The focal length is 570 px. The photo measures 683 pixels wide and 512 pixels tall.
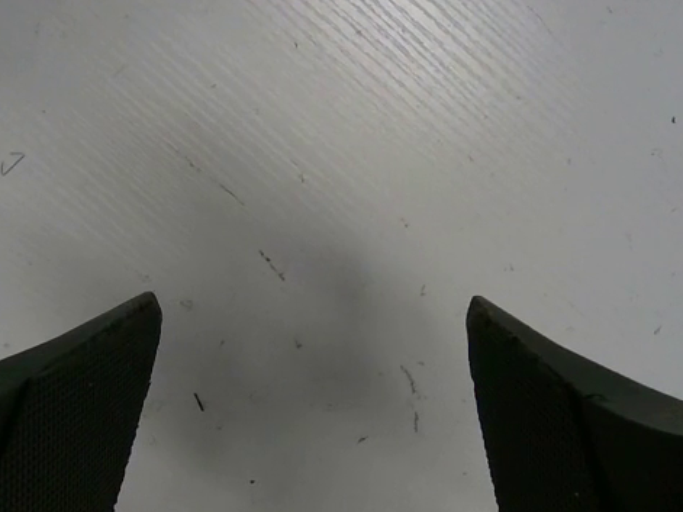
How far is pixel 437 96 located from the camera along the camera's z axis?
0.737ft

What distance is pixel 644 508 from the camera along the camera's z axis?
0.215 ft

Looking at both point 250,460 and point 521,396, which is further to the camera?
point 250,460

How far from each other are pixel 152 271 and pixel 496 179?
148 millimetres

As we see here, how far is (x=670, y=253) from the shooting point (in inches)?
9.67

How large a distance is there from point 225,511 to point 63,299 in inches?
4.87

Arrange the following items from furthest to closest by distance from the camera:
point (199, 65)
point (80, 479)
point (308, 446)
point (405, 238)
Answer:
point (308, 446) → point (405, 238) → point (199, 65) → point (80, 479)

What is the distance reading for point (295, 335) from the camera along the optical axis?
0.25 m

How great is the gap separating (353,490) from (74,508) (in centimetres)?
18.6

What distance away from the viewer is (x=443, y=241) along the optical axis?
240 mm

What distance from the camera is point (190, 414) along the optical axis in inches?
10.02

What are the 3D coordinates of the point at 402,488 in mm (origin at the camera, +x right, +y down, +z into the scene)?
(29, 110, 269)

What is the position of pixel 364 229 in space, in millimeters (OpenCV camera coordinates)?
(10, -11, 237)

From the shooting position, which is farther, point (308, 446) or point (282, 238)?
point (308, 446)

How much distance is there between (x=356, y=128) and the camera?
0.742ft

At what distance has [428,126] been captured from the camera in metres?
0.23

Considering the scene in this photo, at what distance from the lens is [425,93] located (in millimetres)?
224

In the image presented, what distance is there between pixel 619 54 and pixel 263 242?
162mm

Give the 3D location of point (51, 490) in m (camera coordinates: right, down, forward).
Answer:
(-0.048, 0.039, 0.094)

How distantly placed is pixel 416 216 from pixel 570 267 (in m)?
0.07

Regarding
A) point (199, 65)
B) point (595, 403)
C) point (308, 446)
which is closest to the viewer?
point (595, 403)

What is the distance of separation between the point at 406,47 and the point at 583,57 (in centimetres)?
7.1

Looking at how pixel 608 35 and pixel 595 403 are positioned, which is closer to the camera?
pixel 595 403
